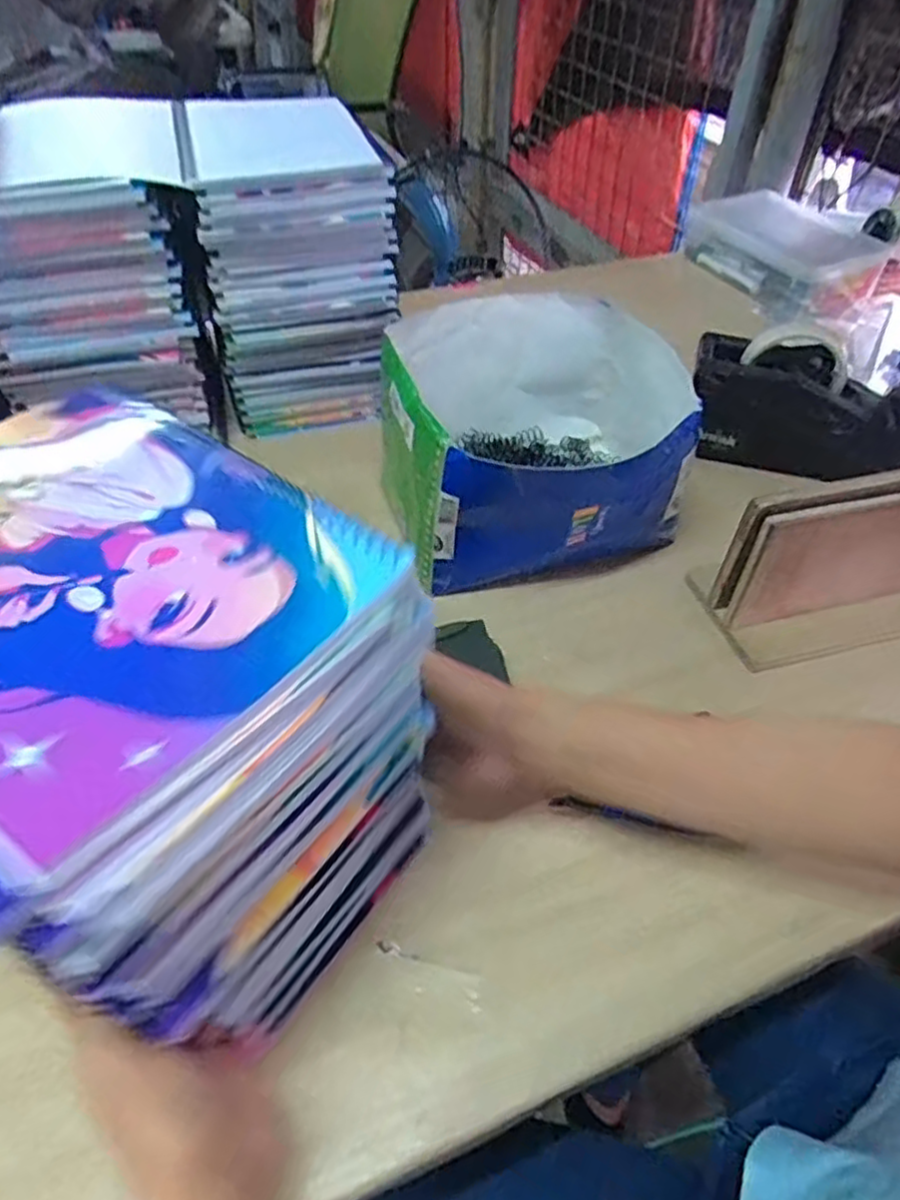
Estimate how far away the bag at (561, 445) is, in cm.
56.5
